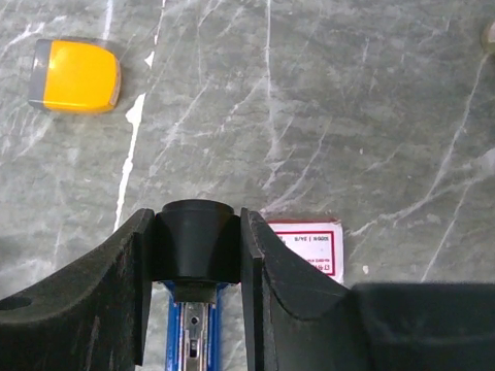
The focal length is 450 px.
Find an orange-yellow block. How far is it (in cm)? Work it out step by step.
Pixel: (75, 68)
Endpoints: (32, 74), (119, 79)
Apparent span = sqrt((119 - 32)**2 + (79 - 74)**2) = 87 px
True span ~ 5.4 cm
Depth = focal length * true span / apparent span = 450 * 5.4 / 87 = 27.9 cm
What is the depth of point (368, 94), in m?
0.293
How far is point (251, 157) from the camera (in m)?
0.292
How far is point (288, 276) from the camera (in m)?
0.088
